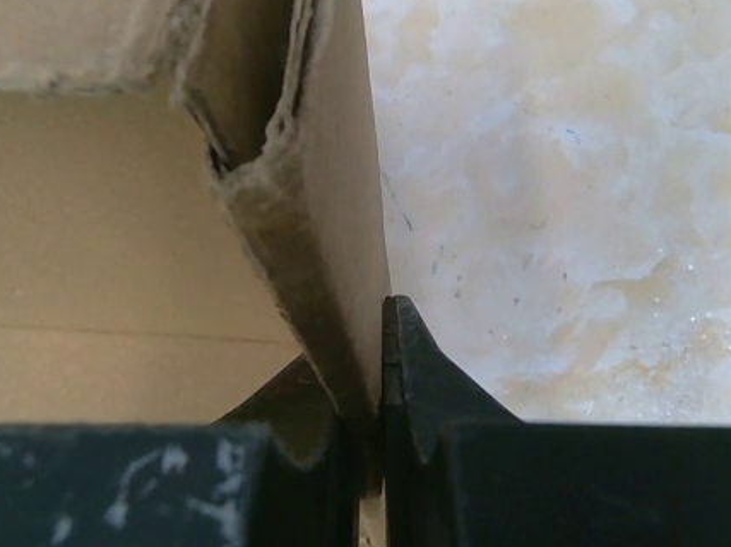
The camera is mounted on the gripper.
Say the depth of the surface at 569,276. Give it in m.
The surface at 569,276 is at a depth of 0.220 m.

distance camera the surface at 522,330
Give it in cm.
The camera is separated from the surface at 522,330 by 21.9 cm.

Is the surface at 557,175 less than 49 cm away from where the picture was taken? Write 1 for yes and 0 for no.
1

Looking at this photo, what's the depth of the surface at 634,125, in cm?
The surface at 634,125 lies at roughly 22.7 cm from the camera.

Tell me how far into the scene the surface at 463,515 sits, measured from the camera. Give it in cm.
The surface at 463,515 is at a depth of 3.3 cm.

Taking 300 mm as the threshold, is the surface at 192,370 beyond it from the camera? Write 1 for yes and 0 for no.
0

